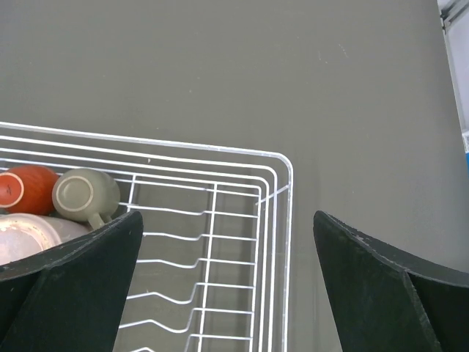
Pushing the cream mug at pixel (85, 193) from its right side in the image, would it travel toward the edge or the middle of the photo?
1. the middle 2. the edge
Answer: 2
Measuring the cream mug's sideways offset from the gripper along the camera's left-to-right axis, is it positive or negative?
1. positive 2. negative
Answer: 2
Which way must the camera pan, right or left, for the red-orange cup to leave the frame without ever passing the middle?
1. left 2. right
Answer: 2
